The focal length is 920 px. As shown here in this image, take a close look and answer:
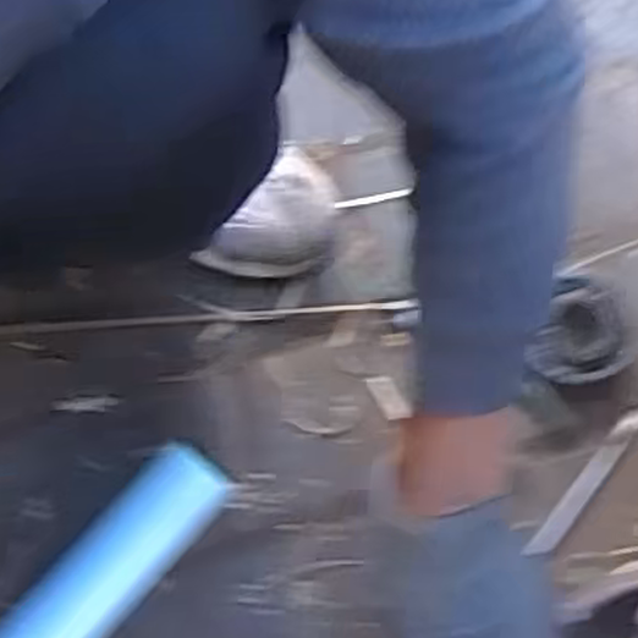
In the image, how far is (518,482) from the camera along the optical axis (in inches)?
24.45

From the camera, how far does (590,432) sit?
62.0 centimetres

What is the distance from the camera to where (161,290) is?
67.9 centimetres

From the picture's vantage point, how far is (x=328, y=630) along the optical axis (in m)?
0.609

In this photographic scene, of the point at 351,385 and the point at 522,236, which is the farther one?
the point at 351,385

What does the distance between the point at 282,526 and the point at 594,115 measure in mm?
378

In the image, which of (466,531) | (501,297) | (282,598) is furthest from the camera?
(282,598)

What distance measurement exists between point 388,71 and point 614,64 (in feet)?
1.342

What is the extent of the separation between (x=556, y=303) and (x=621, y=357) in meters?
0.058

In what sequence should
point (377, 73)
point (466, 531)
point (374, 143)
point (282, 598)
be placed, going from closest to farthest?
point (377, 73) → point (466, 531) → point (282, 598) → point (374, 143)

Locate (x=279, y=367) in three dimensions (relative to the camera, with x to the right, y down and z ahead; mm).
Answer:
(-28, 35, 664)

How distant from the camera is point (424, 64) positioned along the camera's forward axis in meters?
0.346

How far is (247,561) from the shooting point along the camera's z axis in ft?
2.065

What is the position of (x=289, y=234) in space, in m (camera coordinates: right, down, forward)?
(-0.020, -0.058, 0.640)

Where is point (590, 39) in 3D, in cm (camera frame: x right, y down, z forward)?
(21.1, -21.6, 70.7)

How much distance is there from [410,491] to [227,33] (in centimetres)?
30.9

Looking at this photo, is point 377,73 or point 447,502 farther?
point 447,502

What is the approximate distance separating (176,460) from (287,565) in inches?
4.07

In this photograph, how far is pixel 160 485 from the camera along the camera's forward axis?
0.614m

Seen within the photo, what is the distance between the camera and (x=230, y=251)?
2.148ft

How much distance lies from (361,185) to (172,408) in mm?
214

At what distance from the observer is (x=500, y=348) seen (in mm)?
426

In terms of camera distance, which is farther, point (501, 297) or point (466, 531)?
point (466, 531)
